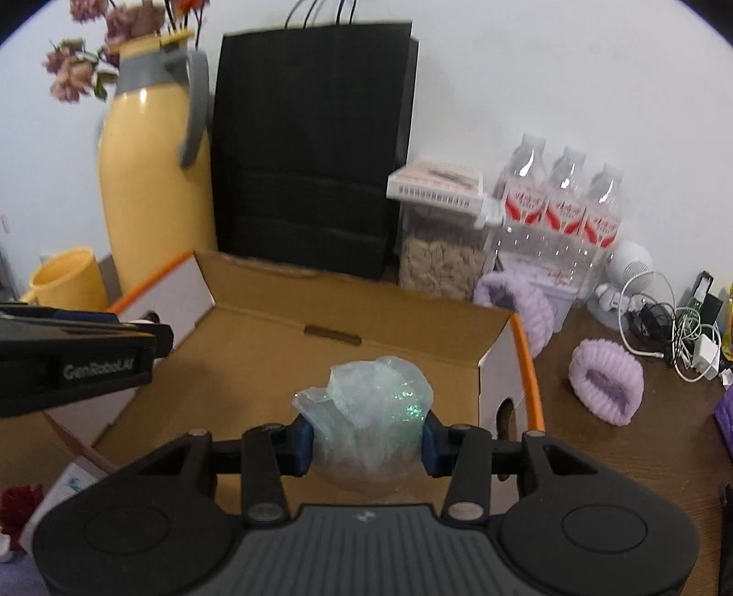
need distance the spot at (x=326, y=269) to the spot at (x=172, y=225)
[inches]
approximately 8.1 inches
Estimate how far from the lens the spot at (x=326, y=269) is. [inches]
approximately 17.3 inches
Find the distance between the spot at (x=489, y=112) and the camera. [inches]
approximately 14.7 inches
